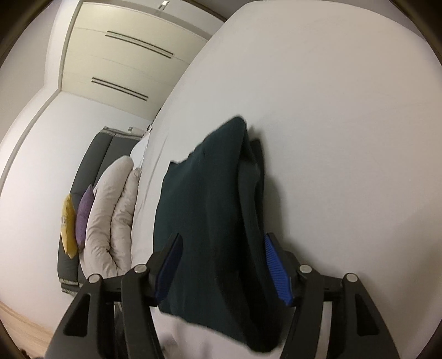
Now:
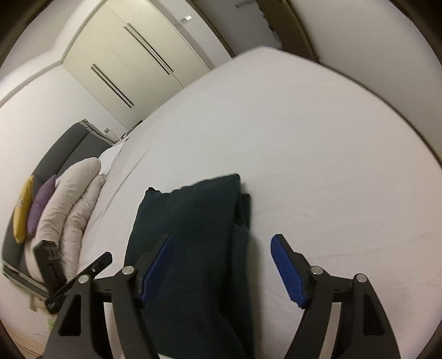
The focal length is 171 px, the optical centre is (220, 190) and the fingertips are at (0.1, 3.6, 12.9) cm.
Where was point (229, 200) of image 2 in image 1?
[234, 141]
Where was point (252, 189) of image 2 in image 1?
[260, 132]
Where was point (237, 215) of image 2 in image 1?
[245, 156]
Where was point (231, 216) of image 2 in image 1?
[238, 155]
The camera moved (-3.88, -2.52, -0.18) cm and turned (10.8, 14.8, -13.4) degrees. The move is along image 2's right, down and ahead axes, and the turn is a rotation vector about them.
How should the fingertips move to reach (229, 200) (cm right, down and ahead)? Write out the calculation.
In image 1: (234, 141)
Lens distortion: small
With the camera's turn undone = (234, 141) rotated by (-10.8, -14.8, 13.4) degrees = (197, 173)
Disparity in x = 197 − 229 = -32 px
Pixels from centre = 197 − 220 = -23 px
Depth = (focal length × move right − pixels from centre × move ahead) / disparity = (171 × (-3.88) − (-23) × (-0.18)) / (-32) = (-663.48 − 4.14) / (-32) = -667.62 / (-32) = 20.9 cm
Right of the camera = (x − centre x) × depth / focal length = (229 − 220) × 20.9 / 171 = 1.1 cm
Down from the camera = (y − centre y) × depth / focal length = (200 − 190) × 20.9 / 171 = 1.2 cm
From the fingertips = (right, down, depth) − fingertips = (1.1, 1.2, 20.9) − (0.1, 3.6, 12.9) = (1.0, -2.4, 8.0) cm
Between the fingers? no
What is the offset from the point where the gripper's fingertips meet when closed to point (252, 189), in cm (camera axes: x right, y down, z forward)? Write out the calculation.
In image 1: (260, 132)
Lens distortion: small
With the camera's turn undone = (260, 132) rotated by (-10.8, -14.8, 13.4) degrees = (222, 172)
Disparity in x = 222 − 252 = -30 px
Pixels from centre = 222 − 220 = 2 px
Depth = (focal length × move right − pixels from centre × move ahead) / disparity = (171 × (-3.88) − 2 × (-0.18)) / (-30) = (-663.48 − (-0.36)) / (-30) = -663.12 / (-30) = 22.1 cm
Right of the camera = (x − centre x) × depth / focal length = (252 − 220) × 22.1 / 171 = 4.1 cm
Down from the camera = (y − centre y) × depth / focal length = (189 − 190) × 22.1 / 171 = -0.1 cm
From the fingertips = (right, down, depth) − fingertips = (4.1, -0.1, 22.1) − (0.1, 3.6, 12.9) = (4.0, -3.7, 9.2) cm
Between the fingers? no
